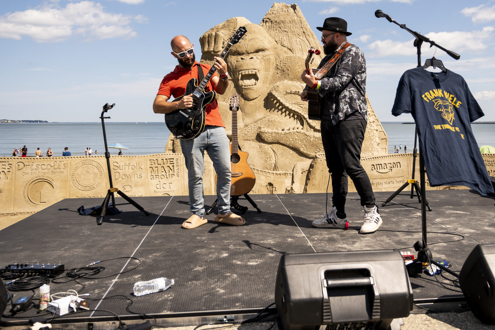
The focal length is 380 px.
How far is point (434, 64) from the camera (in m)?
2.82
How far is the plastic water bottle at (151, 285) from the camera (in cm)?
235.4
